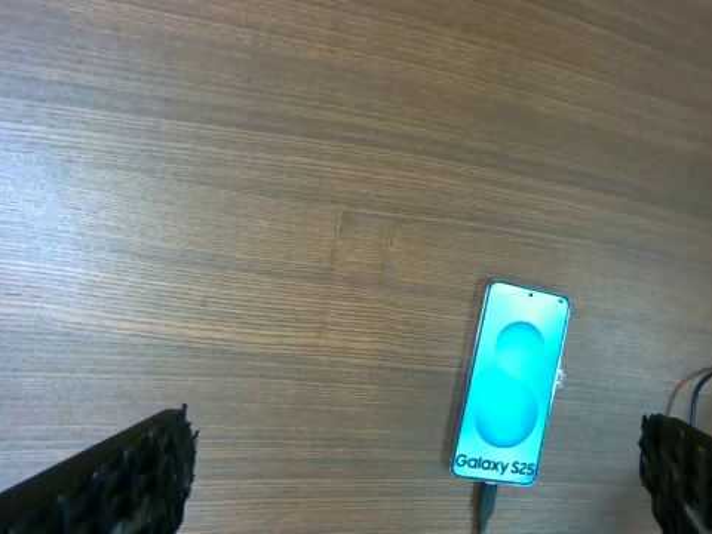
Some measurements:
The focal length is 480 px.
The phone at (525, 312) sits 14.2 inches from the camera.
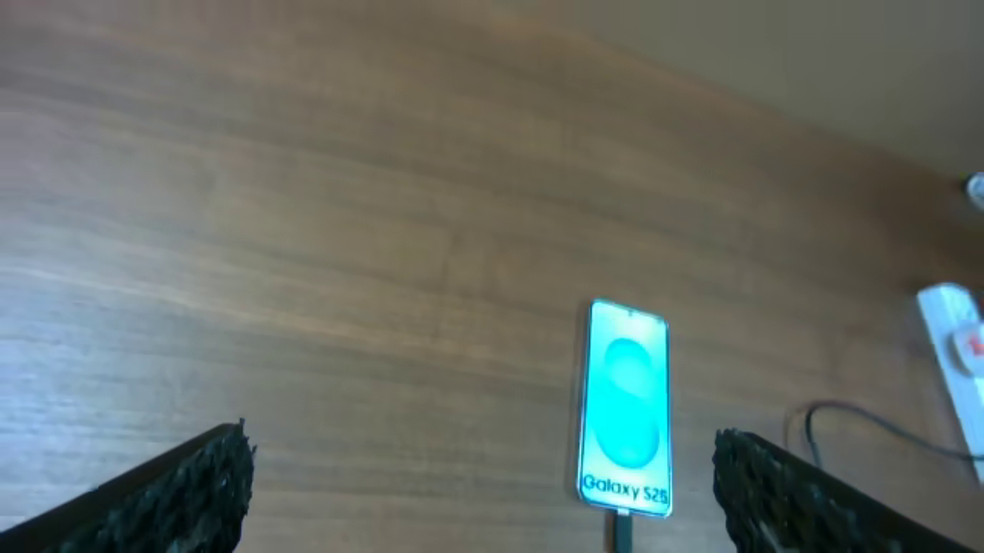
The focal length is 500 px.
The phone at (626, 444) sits 13.5 inches from the camera.
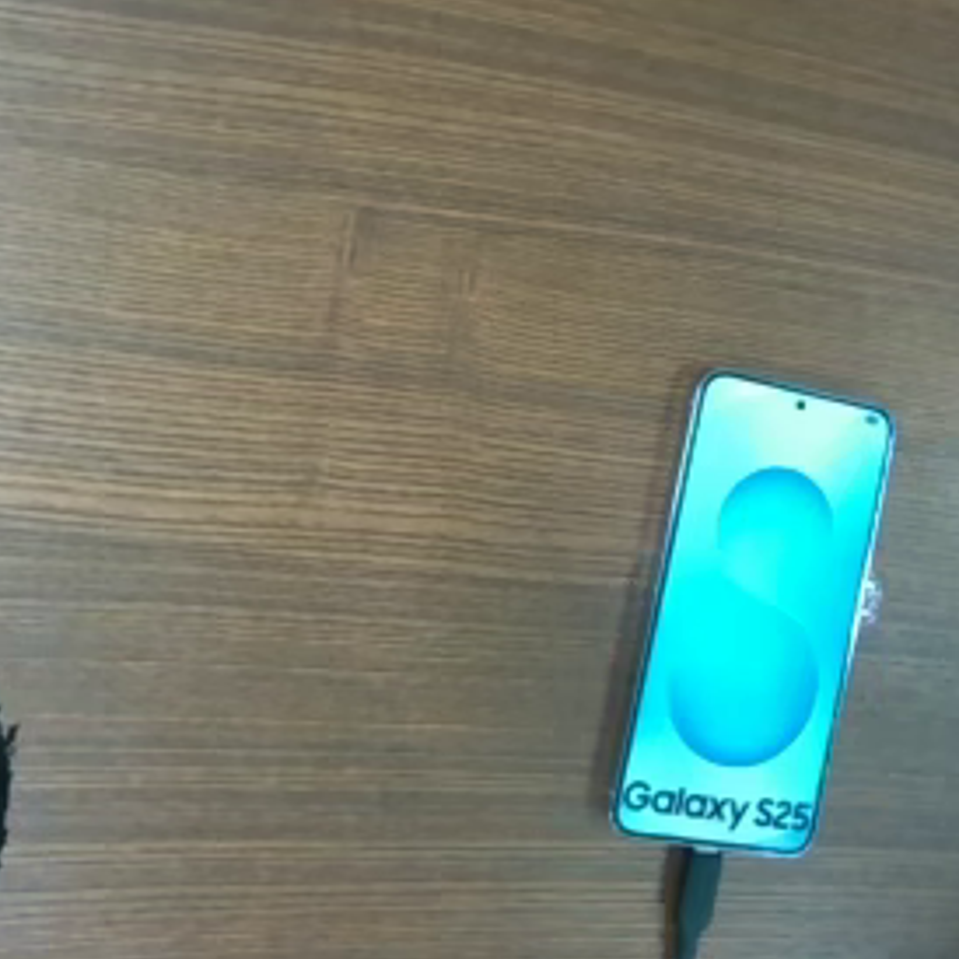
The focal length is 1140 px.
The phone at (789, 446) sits 14.2 inches from the camera.
